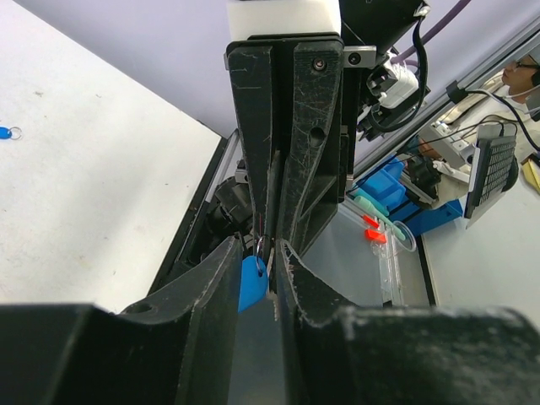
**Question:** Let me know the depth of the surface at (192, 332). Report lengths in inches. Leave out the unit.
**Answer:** 2.3

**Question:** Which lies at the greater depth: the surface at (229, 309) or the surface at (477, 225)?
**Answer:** surface at (477, 225)

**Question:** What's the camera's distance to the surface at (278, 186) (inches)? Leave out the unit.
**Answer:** 6.9

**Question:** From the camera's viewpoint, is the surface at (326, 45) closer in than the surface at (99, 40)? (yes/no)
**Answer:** Yes.

